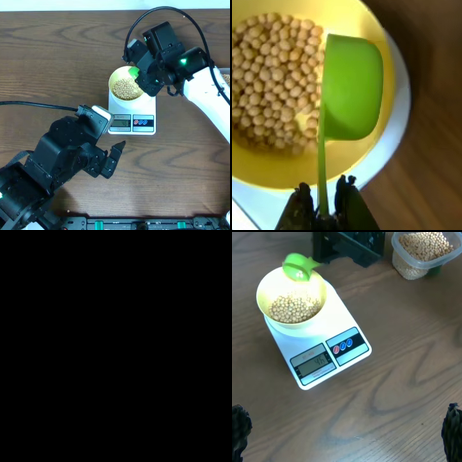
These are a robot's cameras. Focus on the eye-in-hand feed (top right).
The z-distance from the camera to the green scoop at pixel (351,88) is 12.4 cm.
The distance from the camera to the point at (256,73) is 20.3 cm.
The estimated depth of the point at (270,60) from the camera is 20.5 cm.
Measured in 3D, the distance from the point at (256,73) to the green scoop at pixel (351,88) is 10.0 cm.
